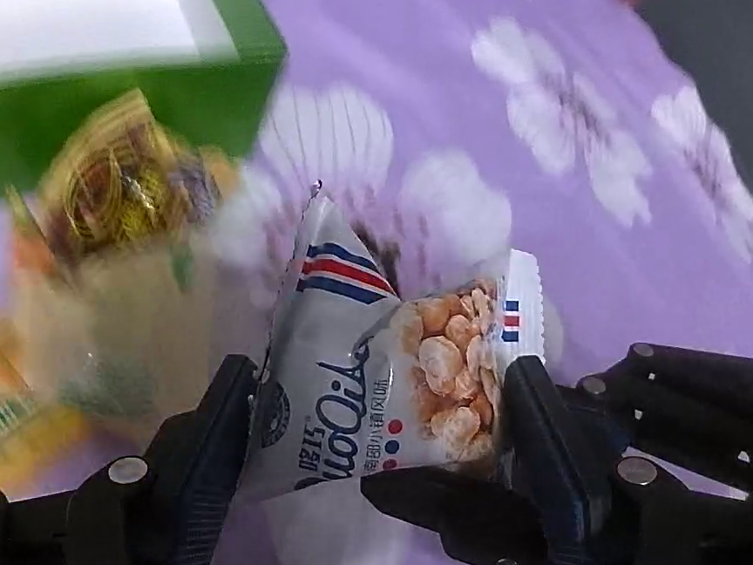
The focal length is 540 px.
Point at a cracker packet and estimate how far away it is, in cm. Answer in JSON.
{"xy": [372, 380], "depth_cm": 10.3}
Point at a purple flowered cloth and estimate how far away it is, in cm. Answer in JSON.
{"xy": [469, 93], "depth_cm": 39.6}
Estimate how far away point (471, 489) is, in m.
0.103
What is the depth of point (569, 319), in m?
0.296
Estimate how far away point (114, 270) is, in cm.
15.0
